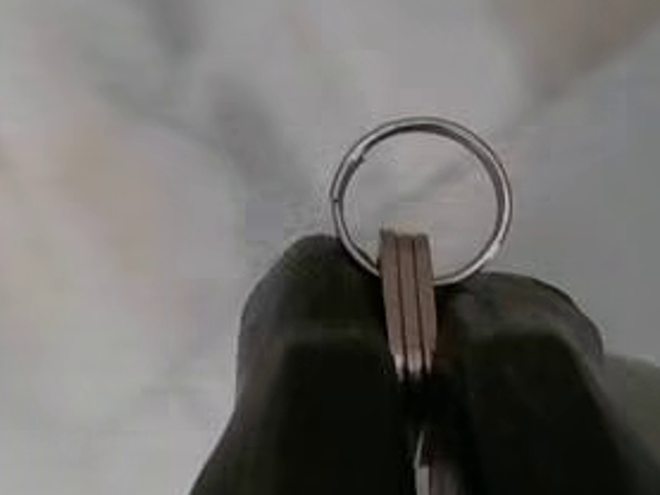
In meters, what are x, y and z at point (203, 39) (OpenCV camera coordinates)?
(-0.083, -0.137, 0.637)

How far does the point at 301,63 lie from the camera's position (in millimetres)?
638

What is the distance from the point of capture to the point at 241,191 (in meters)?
0.645

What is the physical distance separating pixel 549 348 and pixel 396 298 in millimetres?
15

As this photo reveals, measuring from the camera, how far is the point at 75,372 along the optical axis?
0.656 meters

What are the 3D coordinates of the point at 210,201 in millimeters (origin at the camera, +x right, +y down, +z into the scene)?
(-80, -31, 646)

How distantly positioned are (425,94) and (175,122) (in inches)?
6.55

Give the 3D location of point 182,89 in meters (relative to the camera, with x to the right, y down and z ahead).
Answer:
(-0.098, -0.105, 0.640)

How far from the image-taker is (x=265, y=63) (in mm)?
638

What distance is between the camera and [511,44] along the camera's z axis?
0.634m

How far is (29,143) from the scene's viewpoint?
646 millimetres

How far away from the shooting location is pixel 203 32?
637 millimetres

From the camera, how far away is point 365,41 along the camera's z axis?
63.6cm

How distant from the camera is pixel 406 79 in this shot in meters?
0.638

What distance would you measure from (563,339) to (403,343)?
1.3 centimetres
